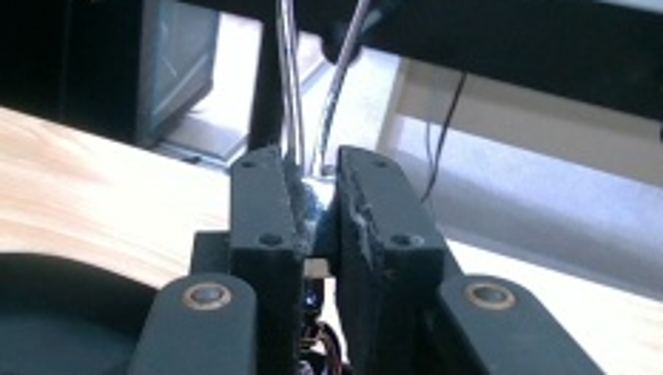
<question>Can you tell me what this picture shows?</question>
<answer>A dark robot gripper with its two jaws around a shiny metal item that has thin metal rods extending from it, above a light wooden surface.</answer>
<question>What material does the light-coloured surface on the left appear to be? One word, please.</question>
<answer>Wood</answer>
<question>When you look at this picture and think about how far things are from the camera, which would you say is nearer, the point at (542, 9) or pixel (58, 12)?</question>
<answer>The point at (542, 9)</answer>
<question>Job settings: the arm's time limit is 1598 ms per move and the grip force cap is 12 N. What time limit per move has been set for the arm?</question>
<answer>The time limit is 1598 ms per move.</answer>
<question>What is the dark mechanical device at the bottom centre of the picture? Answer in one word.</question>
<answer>Gripper</answer>
